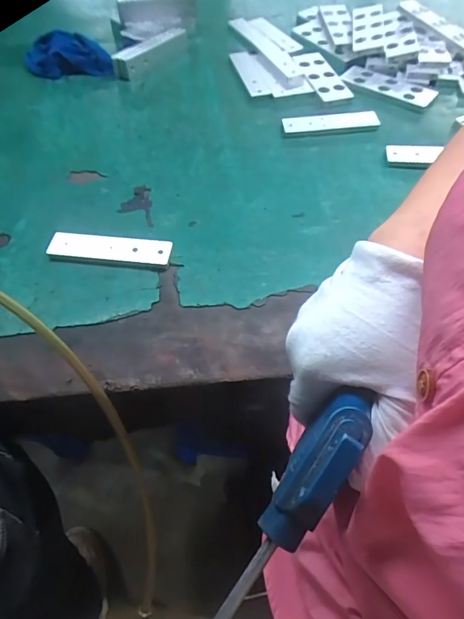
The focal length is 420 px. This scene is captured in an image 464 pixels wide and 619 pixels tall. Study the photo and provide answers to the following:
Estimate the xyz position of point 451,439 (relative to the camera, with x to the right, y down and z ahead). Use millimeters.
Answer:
(73, 43, 142)

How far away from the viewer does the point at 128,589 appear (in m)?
0.970

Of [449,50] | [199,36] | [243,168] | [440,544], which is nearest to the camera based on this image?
[440,544]

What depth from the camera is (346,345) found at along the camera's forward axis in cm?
20.4

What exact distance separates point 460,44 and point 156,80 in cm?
55.1

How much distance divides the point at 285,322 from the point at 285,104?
43.1 centimetres

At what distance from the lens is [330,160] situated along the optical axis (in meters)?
0.648

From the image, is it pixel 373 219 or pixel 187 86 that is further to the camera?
pixel 187 86

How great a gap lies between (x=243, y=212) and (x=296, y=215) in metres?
0.073

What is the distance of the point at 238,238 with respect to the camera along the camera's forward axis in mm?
557

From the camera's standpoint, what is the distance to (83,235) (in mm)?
547

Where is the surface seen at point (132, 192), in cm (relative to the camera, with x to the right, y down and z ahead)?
(-14.2, -16.6, 60.2)

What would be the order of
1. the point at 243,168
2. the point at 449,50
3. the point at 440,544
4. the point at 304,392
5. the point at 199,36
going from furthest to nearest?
the point at 199,36
the point at 449,50
the point at 243,168
the point at 304,392
the point at 440,544

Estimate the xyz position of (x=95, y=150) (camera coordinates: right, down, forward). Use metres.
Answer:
(-0.210, -0.244, 0.651)

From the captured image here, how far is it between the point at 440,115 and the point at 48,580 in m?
0.927

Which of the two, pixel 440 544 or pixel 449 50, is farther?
pixel 449 50

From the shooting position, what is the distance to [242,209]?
0.590 meters

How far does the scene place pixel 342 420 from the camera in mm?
189

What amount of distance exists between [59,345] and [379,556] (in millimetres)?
307

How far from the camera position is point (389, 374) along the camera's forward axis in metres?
0.196

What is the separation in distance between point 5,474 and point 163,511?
2.083 ft

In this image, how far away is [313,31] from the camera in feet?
2.748

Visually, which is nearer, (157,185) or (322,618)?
(322,618)
